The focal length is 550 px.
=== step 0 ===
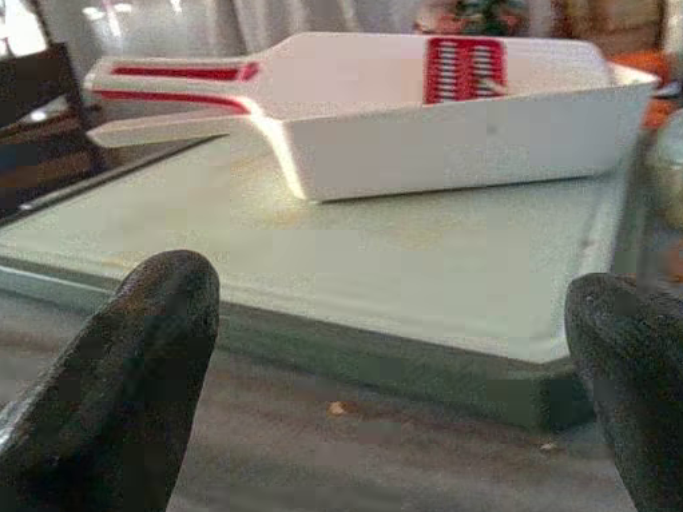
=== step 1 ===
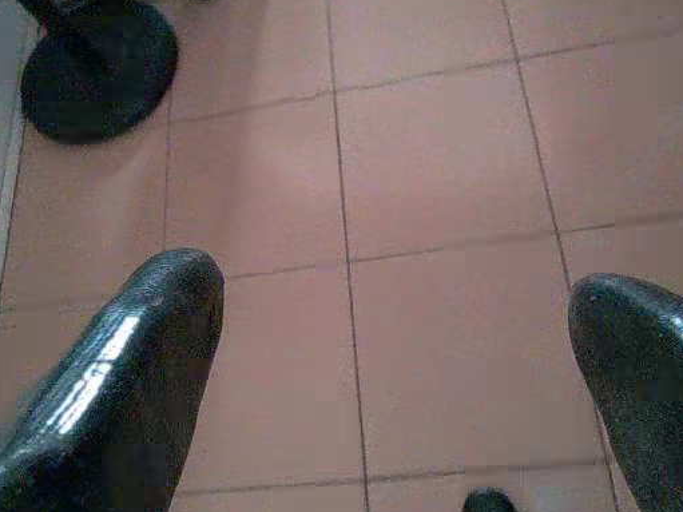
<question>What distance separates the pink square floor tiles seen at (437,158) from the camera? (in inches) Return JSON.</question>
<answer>{"value_in": 32.3}</answer>
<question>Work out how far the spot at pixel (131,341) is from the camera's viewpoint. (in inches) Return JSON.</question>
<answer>{"value_in": 2.7}</answer>
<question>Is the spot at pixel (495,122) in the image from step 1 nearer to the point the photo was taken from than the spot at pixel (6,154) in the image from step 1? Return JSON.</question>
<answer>{"value": true}</answer>
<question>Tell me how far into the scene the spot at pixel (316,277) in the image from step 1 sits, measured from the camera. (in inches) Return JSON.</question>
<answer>{"value_in": 31.7}</answer>
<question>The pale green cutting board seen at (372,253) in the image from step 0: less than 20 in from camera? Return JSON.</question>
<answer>{"value": true}</answer>
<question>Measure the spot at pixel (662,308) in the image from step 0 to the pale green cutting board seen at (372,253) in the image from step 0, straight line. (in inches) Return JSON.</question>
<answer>{"value_in": 6.4}</answer>
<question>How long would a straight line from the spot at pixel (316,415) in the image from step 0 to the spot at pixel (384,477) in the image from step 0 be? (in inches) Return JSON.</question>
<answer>{"value_in": 1.3}</answer>
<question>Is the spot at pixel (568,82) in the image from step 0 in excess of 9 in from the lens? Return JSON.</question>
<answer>{"value": true}</answer>
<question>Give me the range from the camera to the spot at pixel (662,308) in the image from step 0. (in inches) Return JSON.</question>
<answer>{"value_in": 3.0}</answer>
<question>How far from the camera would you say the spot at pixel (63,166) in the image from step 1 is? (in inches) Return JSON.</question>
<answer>{"value_in": 37.8}</answer>
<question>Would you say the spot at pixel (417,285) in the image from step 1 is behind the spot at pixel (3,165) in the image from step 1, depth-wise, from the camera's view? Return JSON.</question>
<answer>{"value": false}</answer>
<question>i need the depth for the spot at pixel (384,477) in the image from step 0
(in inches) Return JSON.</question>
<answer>{"value_in": 6.0}</answer>
